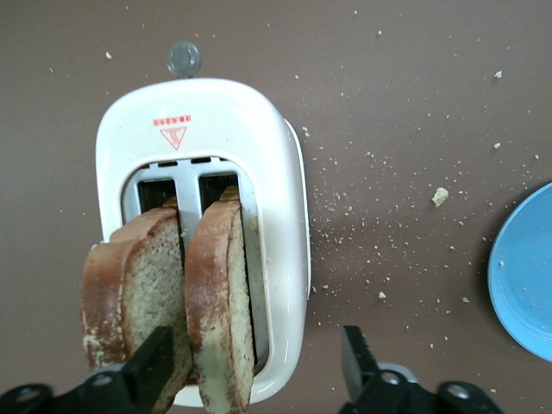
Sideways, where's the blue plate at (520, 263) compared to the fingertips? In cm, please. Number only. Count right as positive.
+25.9
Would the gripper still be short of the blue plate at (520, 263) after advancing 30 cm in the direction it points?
no
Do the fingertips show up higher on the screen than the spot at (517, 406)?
yes
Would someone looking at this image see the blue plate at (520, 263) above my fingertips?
yes
